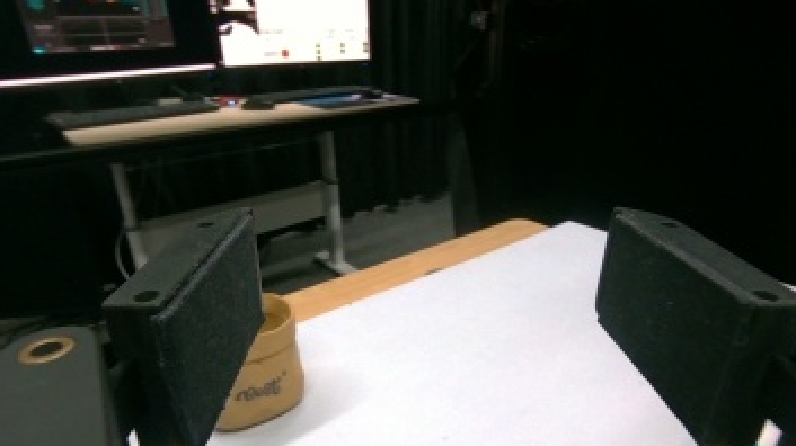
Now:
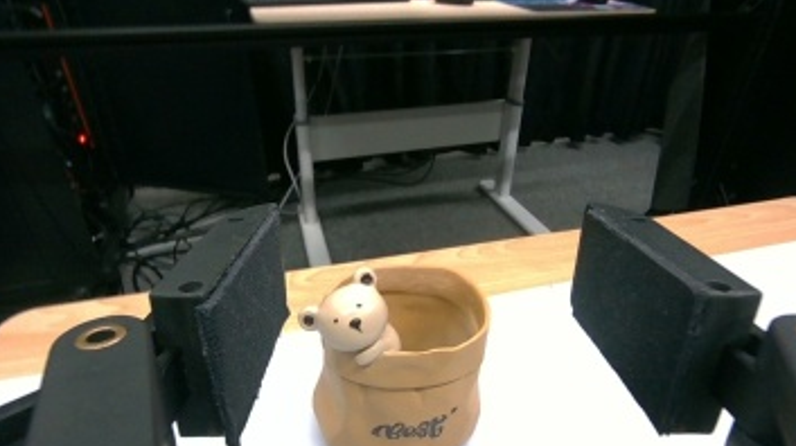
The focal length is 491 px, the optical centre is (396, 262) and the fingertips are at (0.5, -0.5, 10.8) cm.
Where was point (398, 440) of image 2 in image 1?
[252, 400]
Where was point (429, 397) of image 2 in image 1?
[266, 366]
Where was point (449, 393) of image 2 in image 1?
[279, 361]
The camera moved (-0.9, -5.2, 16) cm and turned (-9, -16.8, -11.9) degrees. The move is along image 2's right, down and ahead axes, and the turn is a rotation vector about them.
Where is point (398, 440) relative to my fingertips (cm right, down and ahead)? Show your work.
In image 1: (252, 400)
Lens distortion: small
With the camera's turn undone = (252, 400) rotated by (9, 16.8, 11.9) degrees = (385, 300)
Shift in y = 300 - 440 = -140 px
Pixels from centre = 300 - 262 = 38 px
Depth = (focal length * move down - pixels from centre * move ahead) / shift = (491 * (-5.2) - 38 * 16) / (-140) = (-2553.2 - 608) / (-140) = -3161.2 / (-140) = 22.6 cm
Right of the camera = (x - centre x) * depth / focal length = (398 - 396) * 22.6 / 491 = 0.1 cm
Down from the camera = (y - centre y) * depth / focal length = (440 - 262) * 22.6 / 491 = 8.2 cm
Offset = (right, down, depth) - fingertips = (0.1, 8.2, 22.6) - (0.5, -0.5, 10.8) = (-0.4, 8.7, 11.8) cm
Between the fingers? no
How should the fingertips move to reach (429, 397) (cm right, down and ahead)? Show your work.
In image 1: (266, 366)
Lens distortion: small
With the camera's turn undone = (266, 366) rotated by (9, 16.8, 11.9) degrees = (403, 272)
Shift in y = 272 - 397 = -125 px
Pixels from centre = 272 - 262 = 10 px
Depth = (focal length * move down - pixels from centre * move ahead) / shift = (491 * (-5.2) - 10 * 16) / (-125) = (-2553.2 - 160) / (-125) = -2713.2 / (-125) = 21.7 cm
Right of the camera = (x - centre x) * depth / focal length = (429 - 396) * 21.7 / 491 = 1.5 cm
Down from the camera = (y - centre y) * depth / focal length = (397 - 262) * 21.7 / 491 = 6.0 cm
Offset = (right, down, depth) - fingertips = (1.5, 6.0, 21.7) - (0.5, -0.5, 10.8) = (1.0, 6.5, 10.9) cm
Between the fingers? no
